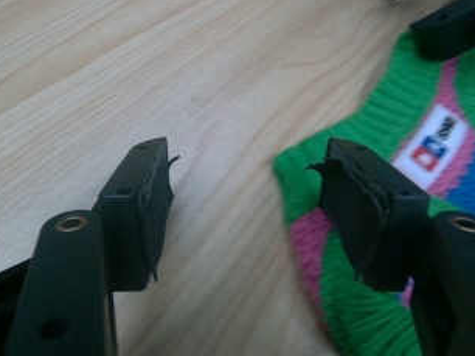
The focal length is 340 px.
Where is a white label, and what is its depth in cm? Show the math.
Pixel: (421, 162)
Opposite edges: (416, 134), (451, 160)
Span in pixels = √((451 − 416)² + (160 − 134)²) = 44 px
Actual span ≈ 1.5 cm
Depth = focal length × actual span / span in pixels = 340 × 1.5 / 44 = 11.6 cm
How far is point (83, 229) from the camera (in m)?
0.067
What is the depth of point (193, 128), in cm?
12.6
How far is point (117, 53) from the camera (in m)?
0.138
